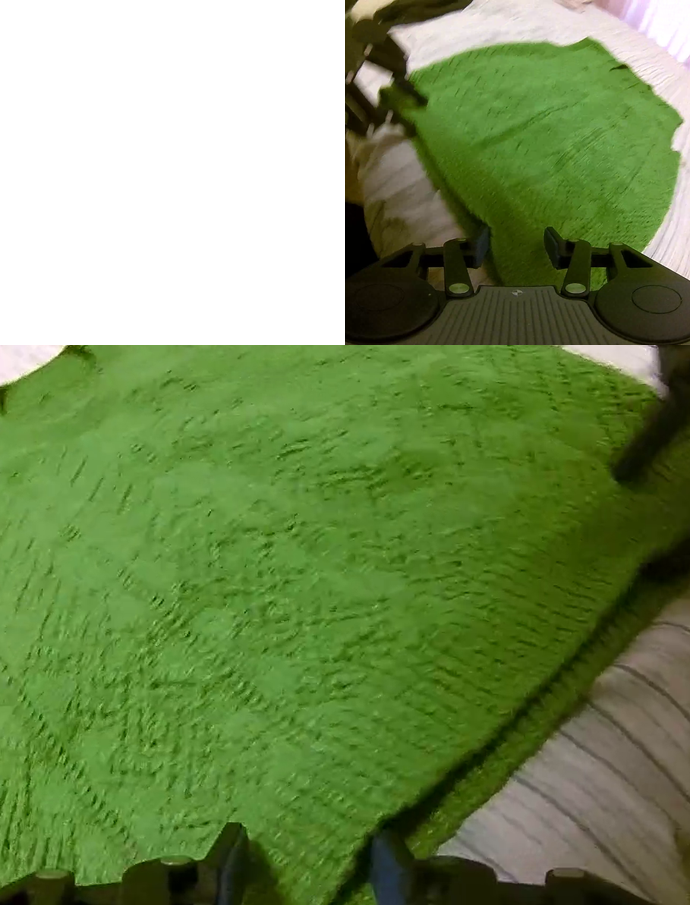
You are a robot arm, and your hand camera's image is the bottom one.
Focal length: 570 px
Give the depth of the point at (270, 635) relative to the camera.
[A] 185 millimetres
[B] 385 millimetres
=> A
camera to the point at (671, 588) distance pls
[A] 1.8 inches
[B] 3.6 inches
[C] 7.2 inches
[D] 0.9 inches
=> C
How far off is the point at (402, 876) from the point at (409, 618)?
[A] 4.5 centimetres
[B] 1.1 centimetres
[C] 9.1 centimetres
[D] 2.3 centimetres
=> C
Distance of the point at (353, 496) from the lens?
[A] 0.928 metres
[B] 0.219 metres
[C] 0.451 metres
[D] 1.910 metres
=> B
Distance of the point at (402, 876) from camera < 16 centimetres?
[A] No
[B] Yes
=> B
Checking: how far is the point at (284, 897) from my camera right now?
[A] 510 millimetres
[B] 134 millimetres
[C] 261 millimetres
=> B
